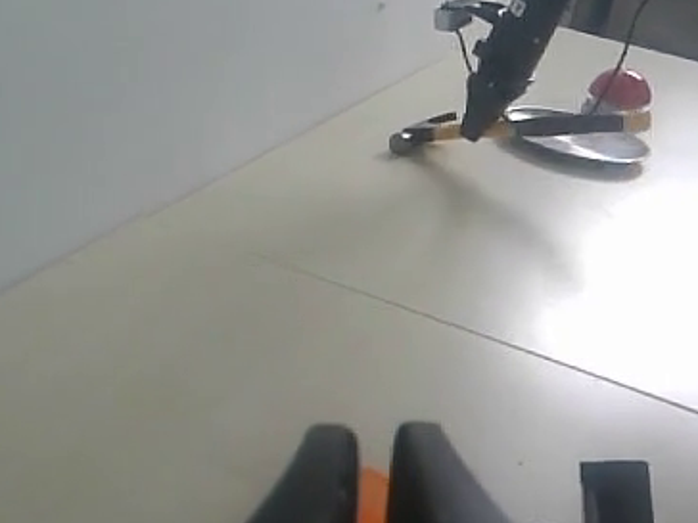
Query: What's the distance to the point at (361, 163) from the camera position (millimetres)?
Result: 914 mm.
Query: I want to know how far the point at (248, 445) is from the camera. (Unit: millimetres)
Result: 532 mm.
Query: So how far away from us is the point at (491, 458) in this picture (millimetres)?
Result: 554 mm.
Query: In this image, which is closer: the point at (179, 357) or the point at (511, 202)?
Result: The point at (179, 357).
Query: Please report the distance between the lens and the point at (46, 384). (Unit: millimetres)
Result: 551 mm.
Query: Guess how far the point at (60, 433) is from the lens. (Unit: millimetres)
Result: 516 mm.
